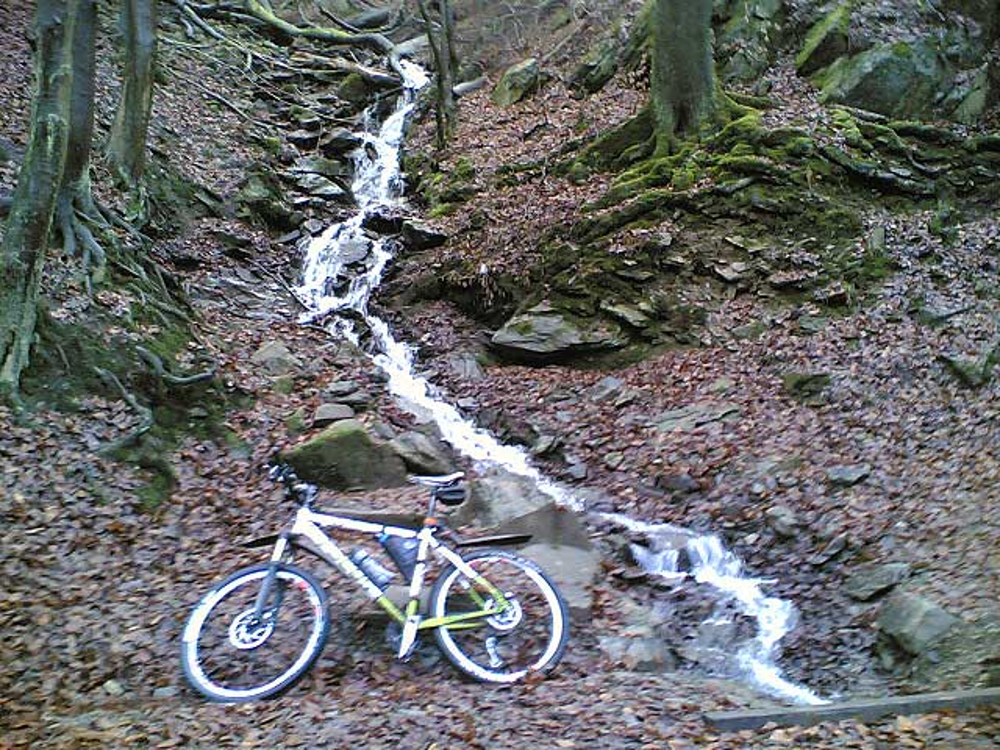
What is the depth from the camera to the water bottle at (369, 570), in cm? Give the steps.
Edges: (351, 551), (389, 584)
True size parallel to the image plane ≈ 34.6 cm
Size in pixels = √((389 - 351)² + (584 - 551)²) = 50 px
Focal length ≈ 740 px
Depth = focal length × true size / size in pixels = 740 × 34.6 / 50 = 512.1 cm
